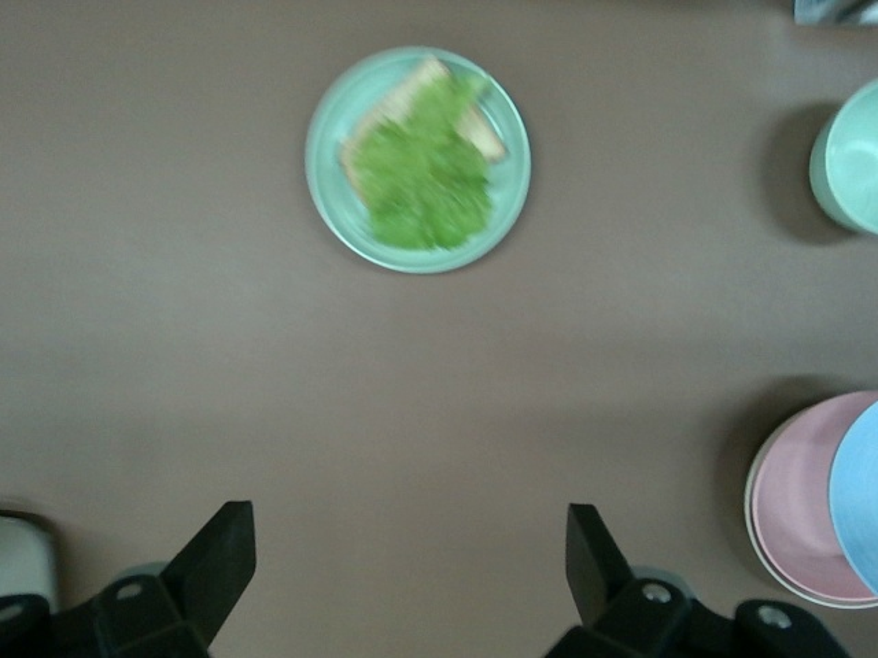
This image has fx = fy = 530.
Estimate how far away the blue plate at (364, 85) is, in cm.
47.8
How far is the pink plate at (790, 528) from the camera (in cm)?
49.7
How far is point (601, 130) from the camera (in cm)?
49.6
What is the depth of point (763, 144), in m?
0.496
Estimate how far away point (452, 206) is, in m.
0.478
